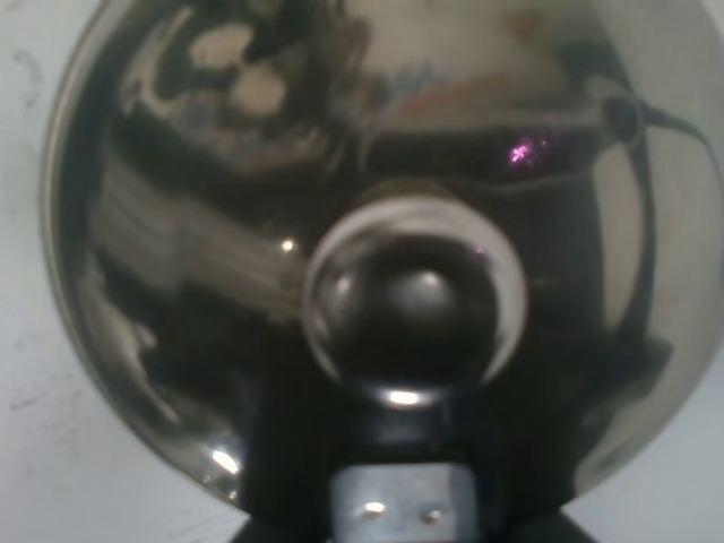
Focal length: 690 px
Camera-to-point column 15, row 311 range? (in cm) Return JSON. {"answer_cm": 20.7}
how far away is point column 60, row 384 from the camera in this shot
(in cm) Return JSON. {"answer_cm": 23.8}
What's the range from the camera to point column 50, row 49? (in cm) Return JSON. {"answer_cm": 15.9}
